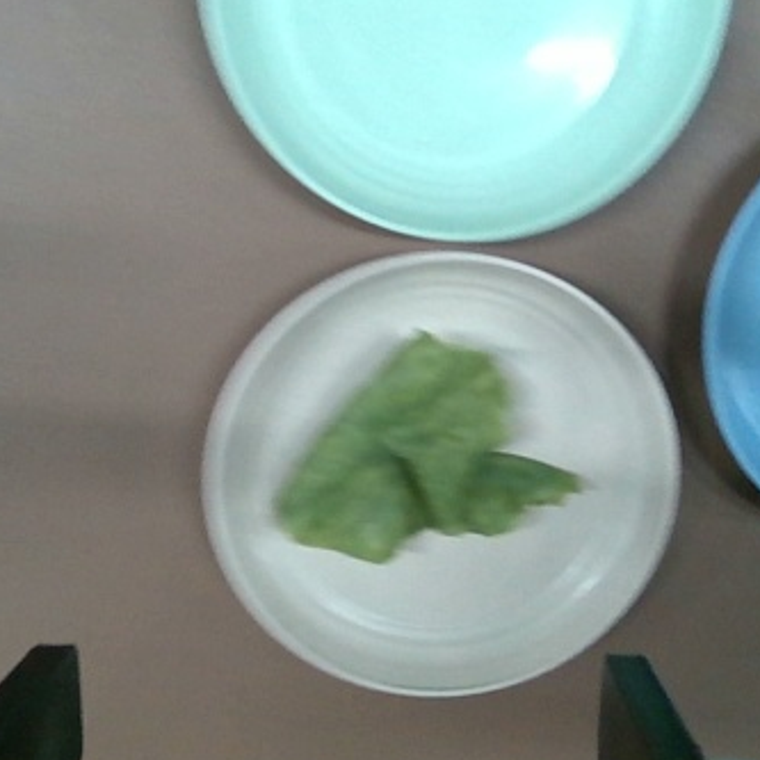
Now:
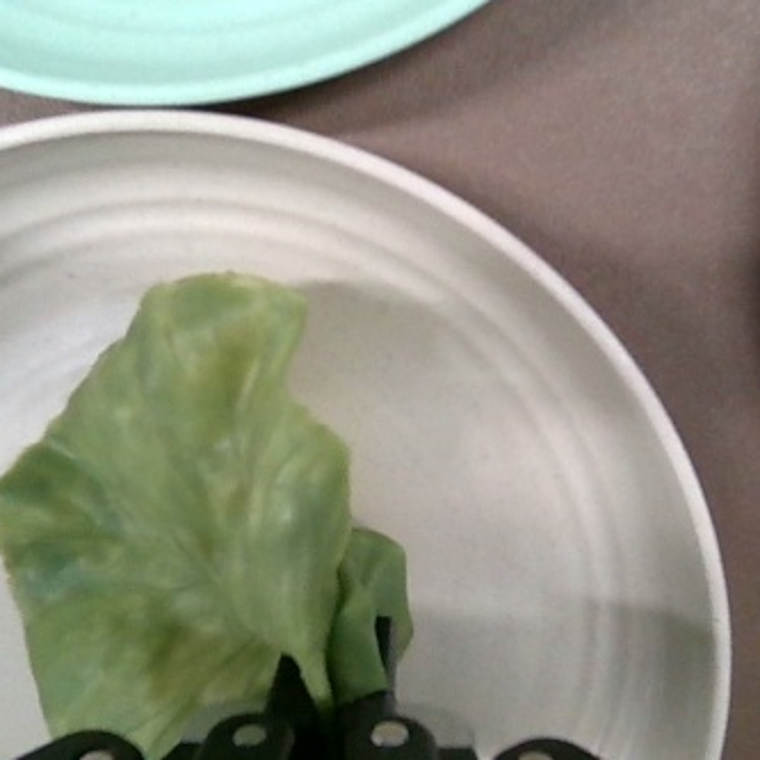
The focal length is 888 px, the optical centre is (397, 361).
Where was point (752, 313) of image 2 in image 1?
[692, 340]
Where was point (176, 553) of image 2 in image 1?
[456, 427]
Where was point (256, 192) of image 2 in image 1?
[491, 277]
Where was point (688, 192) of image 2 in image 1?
[669, 286]
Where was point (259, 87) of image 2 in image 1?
[505, 238]
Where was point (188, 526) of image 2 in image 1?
[464, 415]
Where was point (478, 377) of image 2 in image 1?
[574, 361]
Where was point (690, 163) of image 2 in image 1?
[671, 273]
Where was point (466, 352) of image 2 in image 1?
[570, 350]
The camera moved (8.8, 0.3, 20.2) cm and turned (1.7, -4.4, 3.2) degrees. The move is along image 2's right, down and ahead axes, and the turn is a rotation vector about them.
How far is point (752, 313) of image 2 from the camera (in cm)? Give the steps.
Match in image 1: (692, 340)
Lens distortion: small
Corrected for the turn = (692, 340) rotated by (-1.7, 4.4, -3.2) degrees = (769, 347)
Parallax in y = 347 - 313 = 34 px
Pixels from centre = 347 - 361 = -14 px
Depth = (focal length * move down - pixels from centre * move ahead) / parallax = (888 * 0.3 - (-14) * 20.2) / 34 = (266.4 - (-282.8)) / 34 = 549.2 / 34 = 16.2 cm
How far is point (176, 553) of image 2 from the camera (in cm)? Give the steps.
Match in image 1: (456, 427)
Lens distortion: small
Corrected for the turn = (456, 427) rotated by (-1.7, 4.4, -3.2) degrees = (530, 449)
Parallax in x = 530 - 176 = 354 px
Pixels from centre = 530 - 397 = 133 px
Depth = (focal length * move right - pixels from centre * move ahead) / parallax = (888 * 8.8 - 133 * 20.2) / 354 = (7814.4 - 2686.6) / 354 = 5127.8 / 354 = 14.5 cm
